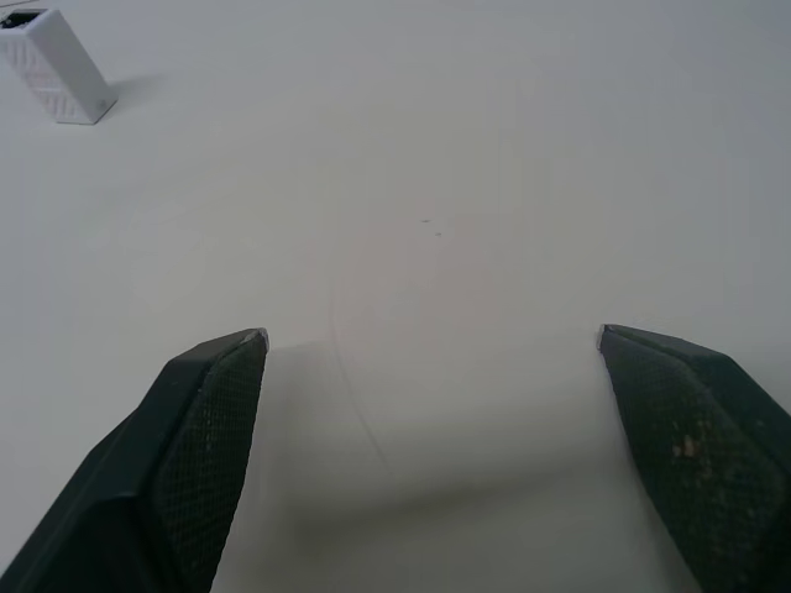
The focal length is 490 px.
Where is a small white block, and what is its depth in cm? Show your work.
Pixel: (57, 82)
Edge pixels: (24, 82), (80, 43)
Apparent size = sqrt((80 - 24)^2 + (82 - 43)^2) = 68 px
True size ≈ 2.5 cm
Distance = focal length * true size / apparent size = 490 * 2.5 / 68 = 18.0 cm
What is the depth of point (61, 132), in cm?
18.0
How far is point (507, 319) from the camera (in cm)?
10.8
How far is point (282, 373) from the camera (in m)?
0.107
